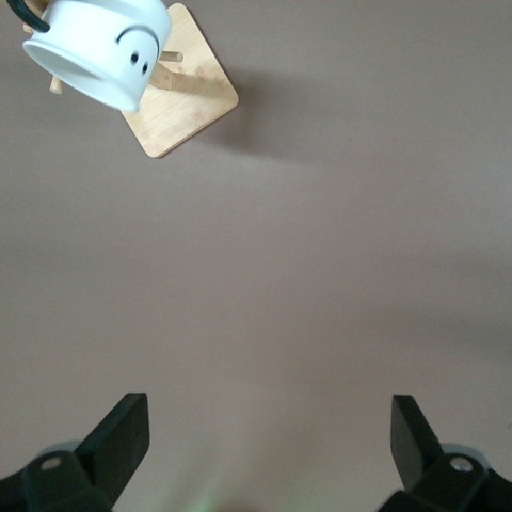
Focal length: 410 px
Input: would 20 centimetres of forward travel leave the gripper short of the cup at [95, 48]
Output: No.
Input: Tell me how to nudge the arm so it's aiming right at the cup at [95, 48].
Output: Left 13.7 centimetres, then up 20.6 centimetres.
